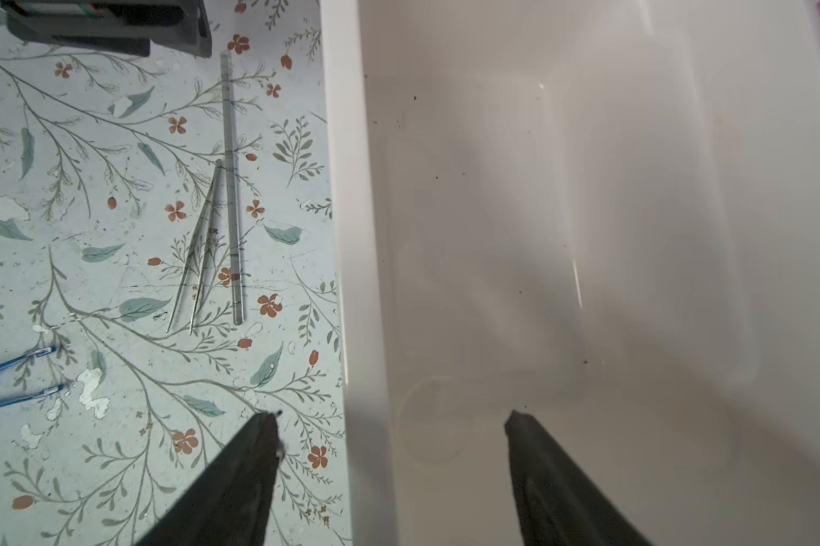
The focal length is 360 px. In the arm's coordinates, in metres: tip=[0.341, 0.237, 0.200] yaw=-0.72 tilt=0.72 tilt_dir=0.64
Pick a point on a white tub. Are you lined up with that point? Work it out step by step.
White tub: pixel (611, 262)
Going straight down, the gripper lands at: (382, 423)
Offset right in the image ≈ 0.207 m
Offset up in the image ≈ 0.069 m
Image right, in the arm's axes = (cos(yaw), sin(yaw)) = (cos(-0.72), sin(-0.72)) = (0.752, -0.659)
Image up, in the arm's axes = (-sin(yaw), cos(yaw)) = (0.659, 0.752)
Move = offset right · image right + offset up · image up = 0.207 · (0.752, -0.659) + 0.069 · (0.659, 0.752) = (0.201, -0.085) m
Target = tip + move = (0.341, 0.237) + (0.201, -0.085) = (0.542, 0.152) m
Length of the move = √(0.201² + (-0.085)²) = 0.218 m
Lined up (within 0.02 m)? 0.218 ≥ 0.02, so no
